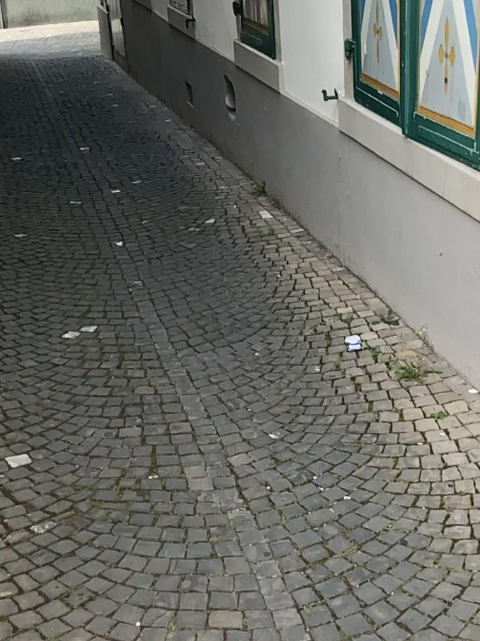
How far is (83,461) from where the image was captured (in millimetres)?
3549

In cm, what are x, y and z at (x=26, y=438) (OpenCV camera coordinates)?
(-77, 43, 372)

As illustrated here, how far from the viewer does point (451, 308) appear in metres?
3.97

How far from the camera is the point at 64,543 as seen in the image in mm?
3048

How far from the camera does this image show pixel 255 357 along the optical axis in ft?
14.3

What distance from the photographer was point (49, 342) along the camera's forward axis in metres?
4.59

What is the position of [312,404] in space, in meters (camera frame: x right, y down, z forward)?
(0.28, 0.32, 3.89)

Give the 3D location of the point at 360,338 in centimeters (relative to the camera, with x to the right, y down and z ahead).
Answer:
(52, 7, 440)

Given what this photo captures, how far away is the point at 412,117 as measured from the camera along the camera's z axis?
4.09 m

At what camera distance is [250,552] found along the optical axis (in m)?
2.99

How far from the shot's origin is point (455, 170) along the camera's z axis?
377 centimetres

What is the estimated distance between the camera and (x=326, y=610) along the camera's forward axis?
2704mm
